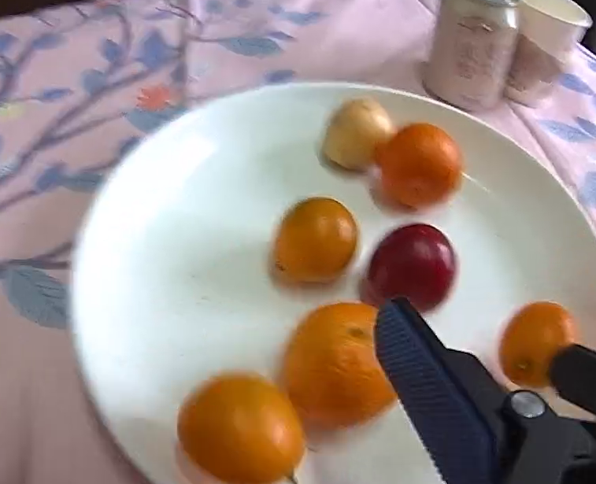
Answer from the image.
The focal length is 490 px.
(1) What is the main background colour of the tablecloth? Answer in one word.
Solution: Pink
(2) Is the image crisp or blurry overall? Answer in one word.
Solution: Blurry
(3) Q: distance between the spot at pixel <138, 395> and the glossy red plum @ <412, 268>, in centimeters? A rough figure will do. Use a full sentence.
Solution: The spot at pixel <138, 395> and the glossy red plum @ <412, 268> sit about 12 centimetres from each other.
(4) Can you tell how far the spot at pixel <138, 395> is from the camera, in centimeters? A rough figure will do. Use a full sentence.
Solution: The distance between the lens and the spot at pixel <138, 395> is 16 centimetres.
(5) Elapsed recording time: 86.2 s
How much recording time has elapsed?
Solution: The elapsed recording time is 86.2 s.
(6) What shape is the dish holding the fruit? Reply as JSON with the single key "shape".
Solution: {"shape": "round"}
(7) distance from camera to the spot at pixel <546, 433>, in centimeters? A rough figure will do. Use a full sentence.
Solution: From the lens, the spot at pixel <546, 433> is about 7 centimetres away.
